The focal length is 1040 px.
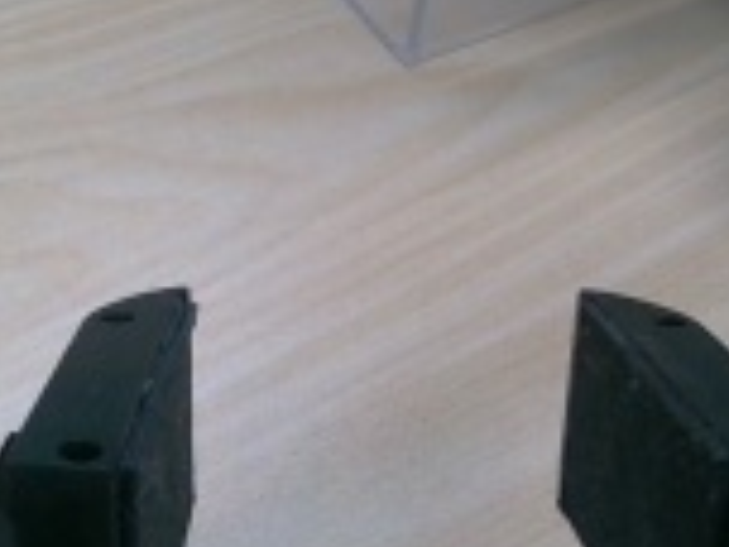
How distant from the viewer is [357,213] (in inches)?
7.47

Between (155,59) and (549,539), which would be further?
(155,59)

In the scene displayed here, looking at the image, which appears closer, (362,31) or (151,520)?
(151,520)

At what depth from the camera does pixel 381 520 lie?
154 mm

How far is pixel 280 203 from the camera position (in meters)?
0.189

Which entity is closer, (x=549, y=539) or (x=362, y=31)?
(x=549, y=539)

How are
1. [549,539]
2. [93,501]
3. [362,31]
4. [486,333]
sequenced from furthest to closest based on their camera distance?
1. [362,31]
2. [486,333]
3. [549,539]
4. [93,501]

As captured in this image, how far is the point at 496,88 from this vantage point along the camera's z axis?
8.38 inches

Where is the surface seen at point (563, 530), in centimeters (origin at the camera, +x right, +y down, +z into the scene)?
(3.0, 3.9, 15.6)

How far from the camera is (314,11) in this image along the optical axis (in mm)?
221

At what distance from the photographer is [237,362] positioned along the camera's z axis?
0.168 m

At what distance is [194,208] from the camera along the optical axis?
18.6 centimetres

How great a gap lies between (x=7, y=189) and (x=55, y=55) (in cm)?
3.5

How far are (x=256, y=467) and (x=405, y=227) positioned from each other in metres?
0.055

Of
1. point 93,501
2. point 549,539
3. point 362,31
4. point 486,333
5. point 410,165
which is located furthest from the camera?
point 362,31

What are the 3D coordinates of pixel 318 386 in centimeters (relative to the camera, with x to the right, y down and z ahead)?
(-0.8, 1.8, 16.7)

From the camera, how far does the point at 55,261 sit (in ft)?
0.578

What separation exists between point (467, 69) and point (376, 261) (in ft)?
0.175

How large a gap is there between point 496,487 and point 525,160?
2.74 inches

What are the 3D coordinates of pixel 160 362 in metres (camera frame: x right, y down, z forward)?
(-0.019, 0.008, 0.094)

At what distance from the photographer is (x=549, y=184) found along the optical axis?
199 millimetres

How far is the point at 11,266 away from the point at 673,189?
122 millimetres
